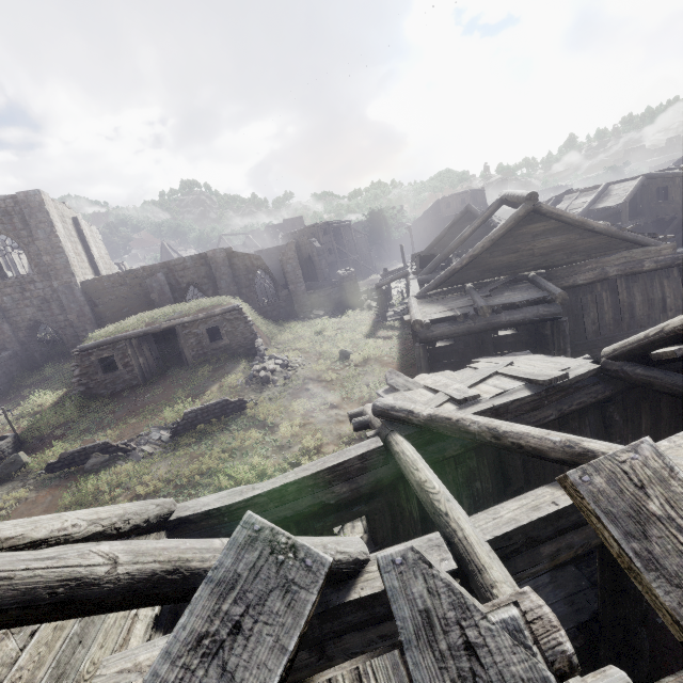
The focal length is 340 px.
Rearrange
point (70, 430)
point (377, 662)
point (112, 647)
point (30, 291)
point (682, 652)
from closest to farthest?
point (377, 662) < point (112, 647) < point (682, 652) < point (70, 430) < point (30, 291)

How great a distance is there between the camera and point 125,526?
4.70 m

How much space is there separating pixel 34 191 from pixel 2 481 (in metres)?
18.4

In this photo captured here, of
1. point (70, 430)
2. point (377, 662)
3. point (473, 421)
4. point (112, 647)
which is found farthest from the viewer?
point (70, 430)

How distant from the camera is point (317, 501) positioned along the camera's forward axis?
20.4 ft

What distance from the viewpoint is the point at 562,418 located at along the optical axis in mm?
7062

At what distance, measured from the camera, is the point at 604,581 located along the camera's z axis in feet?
16.0

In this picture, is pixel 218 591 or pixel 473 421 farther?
pixel 473 421

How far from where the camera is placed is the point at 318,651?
370cm

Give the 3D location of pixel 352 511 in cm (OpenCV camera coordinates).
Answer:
(21, 319, 639)

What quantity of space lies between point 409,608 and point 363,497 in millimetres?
5795

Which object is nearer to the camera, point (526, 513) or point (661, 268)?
point (526, 513)

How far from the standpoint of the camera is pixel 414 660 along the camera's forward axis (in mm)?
1016

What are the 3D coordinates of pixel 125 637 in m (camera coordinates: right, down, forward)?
(-2.72, 3.73, 4.30)

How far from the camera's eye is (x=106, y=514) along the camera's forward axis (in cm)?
438

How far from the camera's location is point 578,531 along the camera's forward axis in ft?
13.9

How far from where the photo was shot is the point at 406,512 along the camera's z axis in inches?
264

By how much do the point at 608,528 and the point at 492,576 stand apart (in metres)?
2.99

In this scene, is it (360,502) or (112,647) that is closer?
(112,647)

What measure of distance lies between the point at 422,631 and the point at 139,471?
14.3 meters

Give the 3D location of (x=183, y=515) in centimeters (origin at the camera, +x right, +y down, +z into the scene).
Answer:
(-272, 300, 587)

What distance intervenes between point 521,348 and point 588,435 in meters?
6.66

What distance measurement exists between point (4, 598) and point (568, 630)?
23.8 ft
